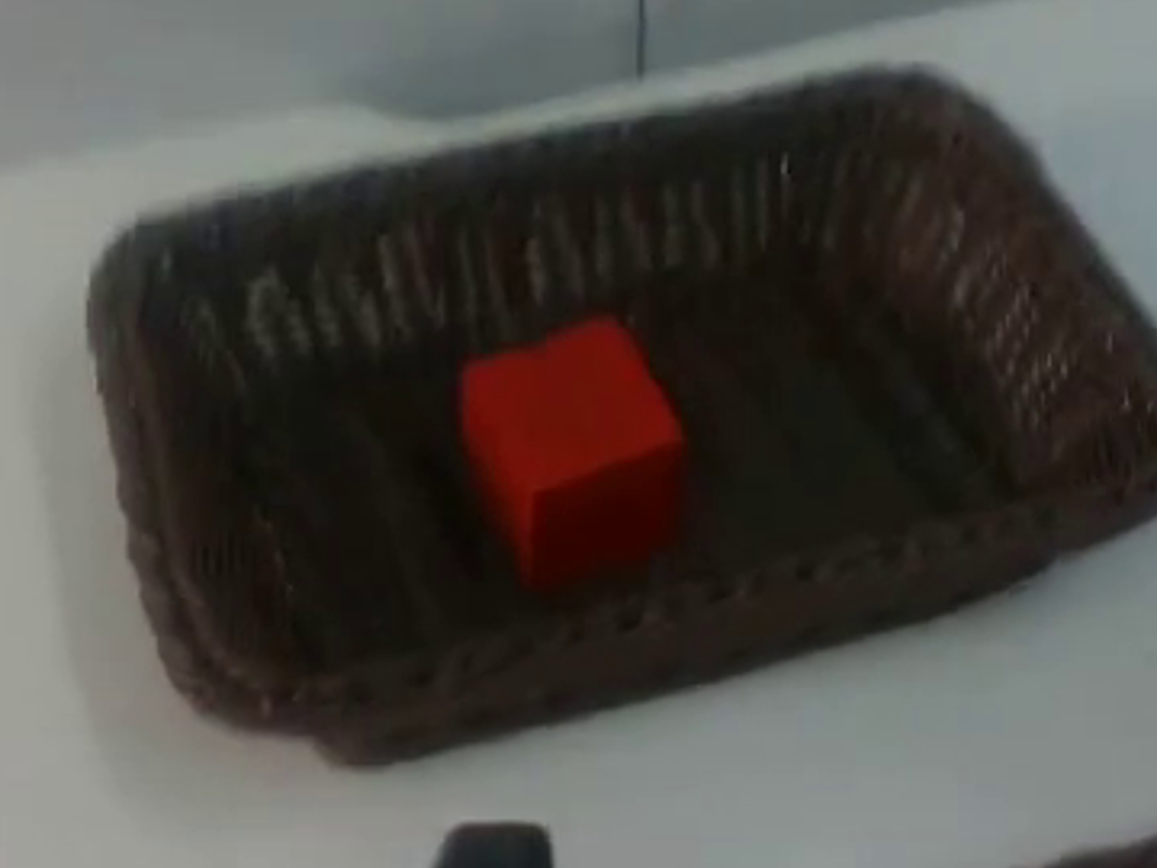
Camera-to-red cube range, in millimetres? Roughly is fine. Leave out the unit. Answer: 544
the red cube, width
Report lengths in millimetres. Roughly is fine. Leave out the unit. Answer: 60
